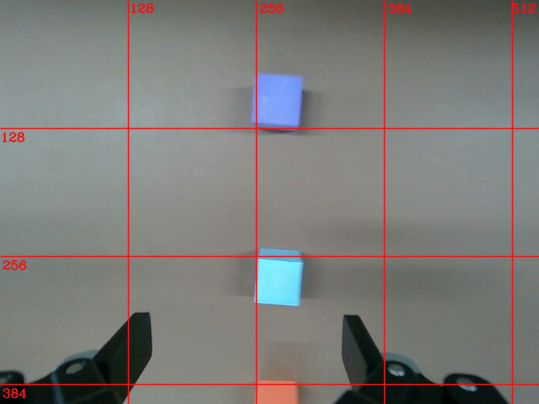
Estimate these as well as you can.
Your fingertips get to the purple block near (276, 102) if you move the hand 20 millimetres right, 157 millimetres up and 266 millimetres forward.
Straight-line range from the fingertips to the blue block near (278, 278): 271 millimetres.
